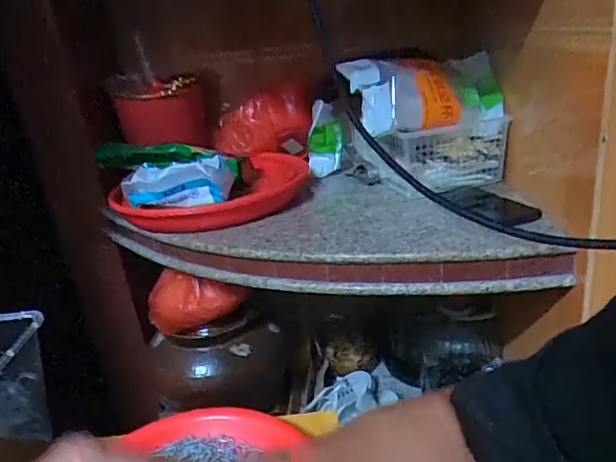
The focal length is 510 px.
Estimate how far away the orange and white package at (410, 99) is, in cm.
81.5
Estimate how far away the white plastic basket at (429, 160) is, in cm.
87.2
